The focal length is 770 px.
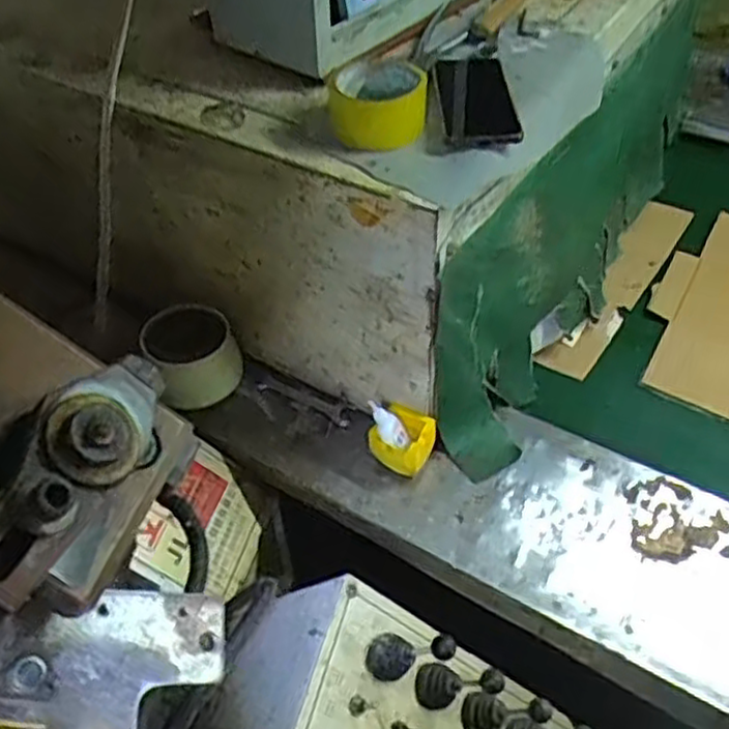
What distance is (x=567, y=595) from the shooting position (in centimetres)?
80.0

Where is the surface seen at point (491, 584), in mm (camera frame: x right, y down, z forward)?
(135, 234, 818)

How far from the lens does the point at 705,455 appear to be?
3.303 feet

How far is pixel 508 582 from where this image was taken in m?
0.81

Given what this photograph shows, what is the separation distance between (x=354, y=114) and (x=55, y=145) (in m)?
0.44

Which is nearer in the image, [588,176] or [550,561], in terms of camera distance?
[550,561]

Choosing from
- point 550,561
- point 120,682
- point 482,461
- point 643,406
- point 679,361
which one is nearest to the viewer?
point 120,682

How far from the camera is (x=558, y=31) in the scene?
0.93 metres

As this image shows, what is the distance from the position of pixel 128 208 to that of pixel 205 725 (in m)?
0.59

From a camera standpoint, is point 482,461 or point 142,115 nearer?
point 142,115

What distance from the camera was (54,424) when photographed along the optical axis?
32.0 centimetres

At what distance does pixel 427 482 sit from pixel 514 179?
0.36 meters

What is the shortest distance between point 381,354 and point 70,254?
1.781 ft

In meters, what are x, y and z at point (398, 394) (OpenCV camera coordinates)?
(0.039, 0.034, 0.894)

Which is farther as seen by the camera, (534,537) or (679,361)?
(679,361)

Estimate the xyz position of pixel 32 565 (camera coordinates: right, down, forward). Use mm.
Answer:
(-129, 79, 300)

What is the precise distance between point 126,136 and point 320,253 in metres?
0.27

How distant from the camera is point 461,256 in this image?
76.9 cm

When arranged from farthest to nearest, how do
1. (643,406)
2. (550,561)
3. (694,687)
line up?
1. (643,406)
2. (550,561)
3. (694,687)

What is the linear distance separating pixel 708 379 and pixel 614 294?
0.19 meters

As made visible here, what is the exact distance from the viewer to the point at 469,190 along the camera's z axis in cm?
77.3

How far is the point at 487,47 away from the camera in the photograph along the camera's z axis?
0.88m

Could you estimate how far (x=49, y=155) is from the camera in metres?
1.00
